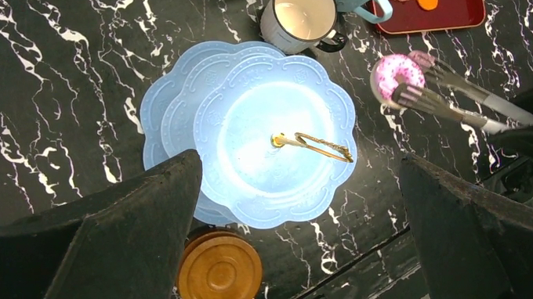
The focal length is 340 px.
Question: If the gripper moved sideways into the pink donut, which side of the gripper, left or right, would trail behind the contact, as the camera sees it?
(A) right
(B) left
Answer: B

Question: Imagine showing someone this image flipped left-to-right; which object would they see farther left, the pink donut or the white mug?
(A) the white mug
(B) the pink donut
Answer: B

